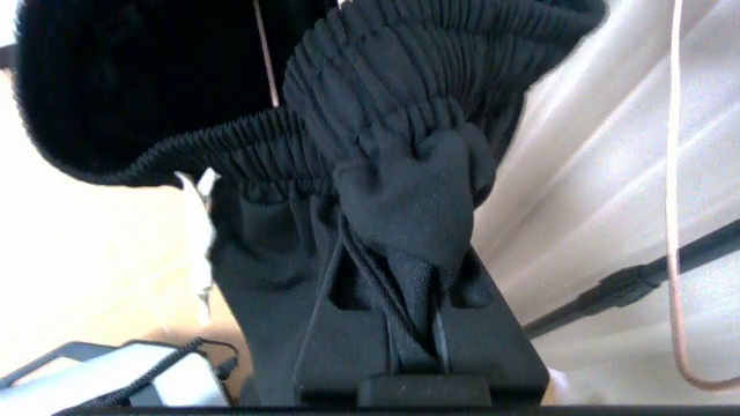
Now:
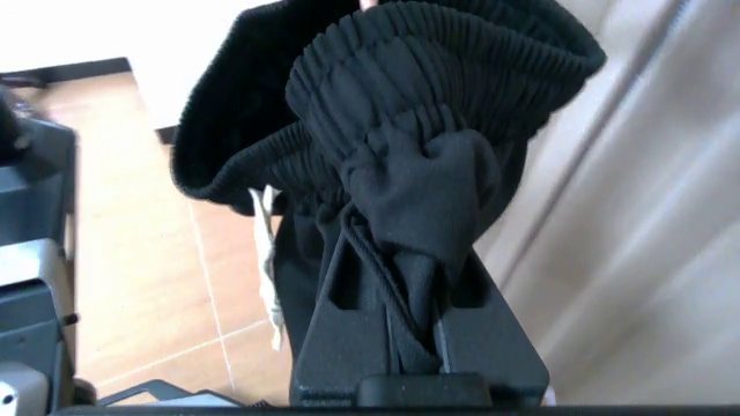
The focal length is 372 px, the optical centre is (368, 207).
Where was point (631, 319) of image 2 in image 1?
[536, 203]
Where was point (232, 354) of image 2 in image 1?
[157, 297]
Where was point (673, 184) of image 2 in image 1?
[575, 70]
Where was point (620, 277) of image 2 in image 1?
[527, 166]
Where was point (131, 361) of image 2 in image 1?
[36, 327]
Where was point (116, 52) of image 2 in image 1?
out of view
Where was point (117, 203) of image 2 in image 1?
out of view
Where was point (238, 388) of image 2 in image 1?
[172, 331]
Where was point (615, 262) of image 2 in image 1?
[523, 153]
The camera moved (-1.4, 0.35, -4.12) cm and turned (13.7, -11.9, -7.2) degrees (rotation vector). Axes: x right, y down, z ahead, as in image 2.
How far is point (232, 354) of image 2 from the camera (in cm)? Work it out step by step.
Same point in image 1: (157, 297)
Lens distortion: small
With the camera's turn undone = (157, 297) rotated by (-13.7, 11.9, 7.2) degrees = (223, 362)
Disparity in x = 223 - 232 = -9 px, too small to triangulate
Depth ≈ 105.5 cm
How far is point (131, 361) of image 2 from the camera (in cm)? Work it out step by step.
Same point in image 1: (36, 327)
Lens distortion: too large to triangulate
Depth ≈ 100.9 cm
